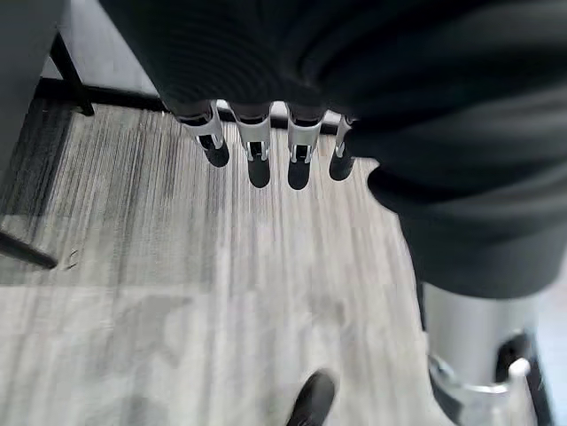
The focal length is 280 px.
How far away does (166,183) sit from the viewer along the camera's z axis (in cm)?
68.4

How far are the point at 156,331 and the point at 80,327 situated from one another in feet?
0.47

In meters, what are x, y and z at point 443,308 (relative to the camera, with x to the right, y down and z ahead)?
(0.053, 0.028, 0.097)

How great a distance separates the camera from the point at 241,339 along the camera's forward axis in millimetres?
608

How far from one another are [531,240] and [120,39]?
0.81m

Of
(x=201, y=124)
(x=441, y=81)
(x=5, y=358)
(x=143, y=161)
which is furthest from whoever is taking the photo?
(x=143, y=161)

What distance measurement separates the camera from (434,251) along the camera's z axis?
0.08m

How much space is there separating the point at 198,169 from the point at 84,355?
0.46 meters

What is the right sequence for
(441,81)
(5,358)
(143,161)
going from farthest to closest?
(143,161) > (5,358) > (441,81)

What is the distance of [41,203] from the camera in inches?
24.30

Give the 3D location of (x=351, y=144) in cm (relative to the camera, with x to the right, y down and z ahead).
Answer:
(1.7, -2.3, 7.6)

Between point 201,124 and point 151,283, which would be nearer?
point 201,124

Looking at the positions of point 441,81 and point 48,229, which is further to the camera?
point 48,229

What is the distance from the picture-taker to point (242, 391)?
57.9 cm

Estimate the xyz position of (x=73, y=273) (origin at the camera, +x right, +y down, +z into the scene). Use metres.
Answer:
(-0.453, 0.095, 0.586)

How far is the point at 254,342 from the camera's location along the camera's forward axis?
612 mm

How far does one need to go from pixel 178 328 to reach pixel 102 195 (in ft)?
1.17

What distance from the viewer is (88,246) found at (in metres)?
0.61

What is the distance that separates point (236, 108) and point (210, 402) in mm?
620

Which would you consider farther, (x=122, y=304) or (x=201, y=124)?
(x=122, y=304)

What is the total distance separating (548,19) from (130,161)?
783mm

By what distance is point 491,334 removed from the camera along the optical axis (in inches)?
3.60

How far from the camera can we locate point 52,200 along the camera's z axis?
0.62 m
